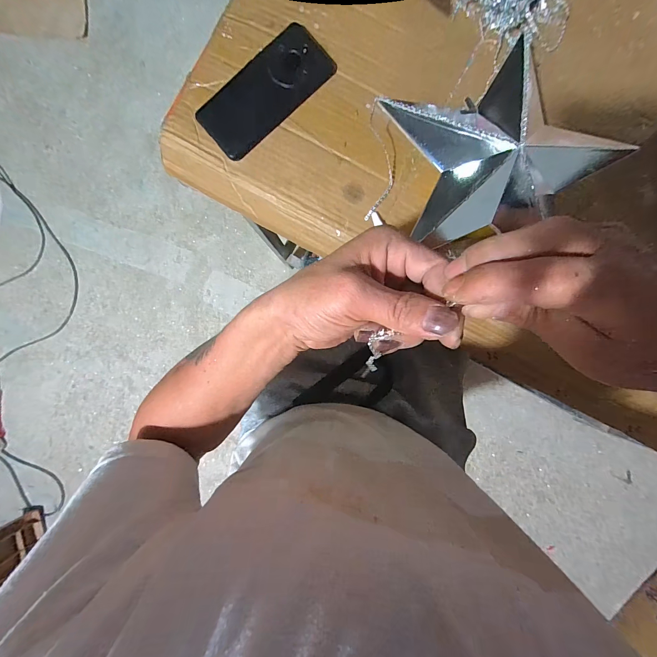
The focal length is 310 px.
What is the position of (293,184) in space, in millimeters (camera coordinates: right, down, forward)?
(-44, -180, 387)

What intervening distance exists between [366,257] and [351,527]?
7.00 inches

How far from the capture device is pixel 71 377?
1.223 m

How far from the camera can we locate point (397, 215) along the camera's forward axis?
382mm

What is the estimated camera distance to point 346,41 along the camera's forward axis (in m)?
0.378

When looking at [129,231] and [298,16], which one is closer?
[298,16]

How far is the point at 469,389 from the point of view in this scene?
1126 mm

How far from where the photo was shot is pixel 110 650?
0.139 meters

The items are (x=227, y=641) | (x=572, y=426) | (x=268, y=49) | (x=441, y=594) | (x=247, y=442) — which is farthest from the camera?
(x=572, y=426)

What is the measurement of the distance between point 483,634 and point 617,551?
1440mm

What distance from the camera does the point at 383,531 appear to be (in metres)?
0.207

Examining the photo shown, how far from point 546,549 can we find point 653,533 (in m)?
0.379

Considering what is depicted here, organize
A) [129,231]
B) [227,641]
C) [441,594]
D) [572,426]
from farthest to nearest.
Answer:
[129,231]
[572,426]
[441,594]
[227,641]

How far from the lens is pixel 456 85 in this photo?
0.382 metres

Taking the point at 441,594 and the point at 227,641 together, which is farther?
the point at 441,594

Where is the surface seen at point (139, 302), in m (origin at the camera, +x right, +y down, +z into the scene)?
(-0.727, -0.099, 1.191)

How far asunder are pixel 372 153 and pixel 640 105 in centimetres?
32.2

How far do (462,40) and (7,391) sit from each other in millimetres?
1792

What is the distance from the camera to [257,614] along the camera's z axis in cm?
15.3

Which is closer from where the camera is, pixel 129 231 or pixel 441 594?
pixel 441 594

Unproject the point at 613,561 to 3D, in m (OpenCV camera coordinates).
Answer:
(0.989, 0.810, 1.075)

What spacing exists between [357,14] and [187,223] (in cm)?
97.2

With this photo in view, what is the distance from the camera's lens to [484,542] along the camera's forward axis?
22.7 centimetres
